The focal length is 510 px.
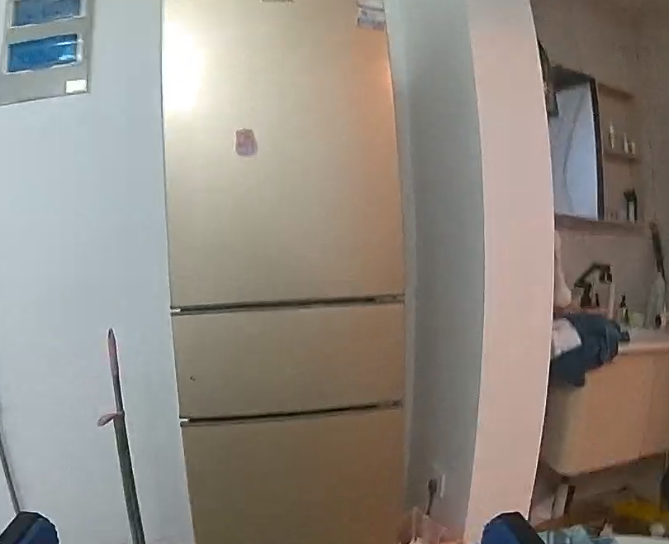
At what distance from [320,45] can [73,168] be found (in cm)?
87.3

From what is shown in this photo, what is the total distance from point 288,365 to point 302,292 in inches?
6.41

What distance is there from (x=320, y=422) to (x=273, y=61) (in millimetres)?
826

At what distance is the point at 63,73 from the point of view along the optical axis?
1414 mm

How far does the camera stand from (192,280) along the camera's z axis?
1048 millimetres

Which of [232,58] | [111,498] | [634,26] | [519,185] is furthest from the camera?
[634,26]

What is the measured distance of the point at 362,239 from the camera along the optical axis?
1.14 meters

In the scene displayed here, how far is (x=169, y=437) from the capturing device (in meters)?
1.53

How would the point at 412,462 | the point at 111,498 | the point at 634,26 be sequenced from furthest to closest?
the point at 634,26
the point at 412,462
the point at 111,498

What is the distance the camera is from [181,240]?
1039 mm

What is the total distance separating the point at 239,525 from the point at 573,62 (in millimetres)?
2093

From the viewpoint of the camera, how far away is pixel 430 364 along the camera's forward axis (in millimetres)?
1606

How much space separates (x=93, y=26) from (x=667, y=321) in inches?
92.20

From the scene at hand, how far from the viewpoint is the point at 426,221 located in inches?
64.17

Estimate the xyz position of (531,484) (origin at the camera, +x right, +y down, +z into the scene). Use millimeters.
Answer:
(622, 617, 1374)

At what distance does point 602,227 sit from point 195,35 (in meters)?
1.66

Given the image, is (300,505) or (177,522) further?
(177,522)

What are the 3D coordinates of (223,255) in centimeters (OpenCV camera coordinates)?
(-23.3, -3.7, 106.2)

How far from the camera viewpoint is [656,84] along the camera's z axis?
1883mm

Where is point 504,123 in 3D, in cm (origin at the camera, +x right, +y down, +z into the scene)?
(46.5, -41.6, 129.9)

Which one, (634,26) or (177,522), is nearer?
(177,522)

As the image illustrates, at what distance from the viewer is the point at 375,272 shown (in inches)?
45.03

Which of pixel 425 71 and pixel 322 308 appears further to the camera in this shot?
pixel 425 71
